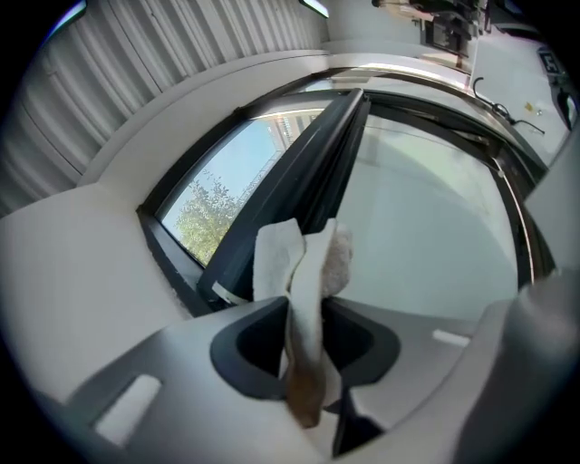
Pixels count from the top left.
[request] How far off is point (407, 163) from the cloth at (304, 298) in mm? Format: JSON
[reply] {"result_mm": 464}
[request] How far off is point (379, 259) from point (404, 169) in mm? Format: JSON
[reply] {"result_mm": 284}
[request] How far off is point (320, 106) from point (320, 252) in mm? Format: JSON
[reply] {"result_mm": 808}
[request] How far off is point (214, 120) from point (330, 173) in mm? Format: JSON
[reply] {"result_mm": 992}
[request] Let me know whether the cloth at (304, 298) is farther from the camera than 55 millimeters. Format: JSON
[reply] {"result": true}
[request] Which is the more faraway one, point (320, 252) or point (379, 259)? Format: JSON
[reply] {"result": "point (379, 259)"}
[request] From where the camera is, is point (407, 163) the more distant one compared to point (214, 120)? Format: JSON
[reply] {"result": false}
